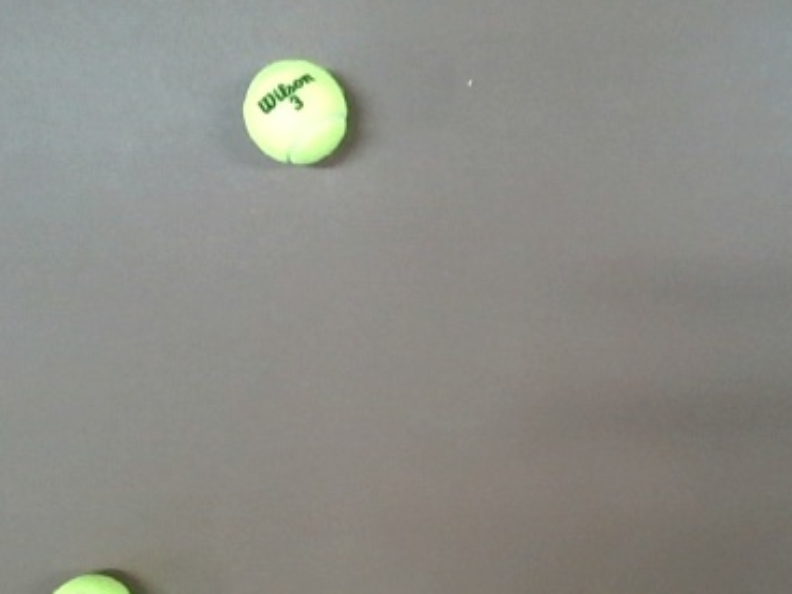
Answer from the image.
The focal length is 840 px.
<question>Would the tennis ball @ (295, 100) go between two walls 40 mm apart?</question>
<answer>no</answer>
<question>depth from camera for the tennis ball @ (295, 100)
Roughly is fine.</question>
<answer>approx. 541 mm</answer>
